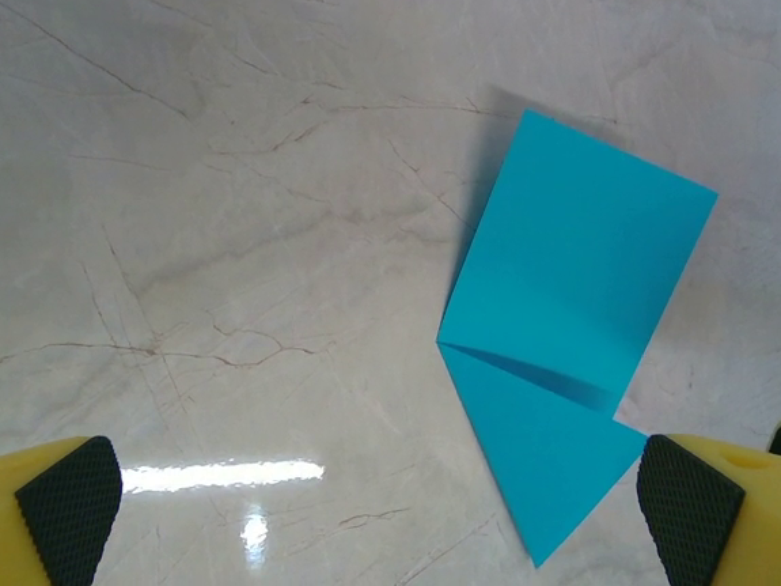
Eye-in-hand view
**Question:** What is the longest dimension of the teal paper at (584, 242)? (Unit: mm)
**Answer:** 153 millimeters

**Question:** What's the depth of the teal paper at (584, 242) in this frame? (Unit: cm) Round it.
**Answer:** 22 centimeters

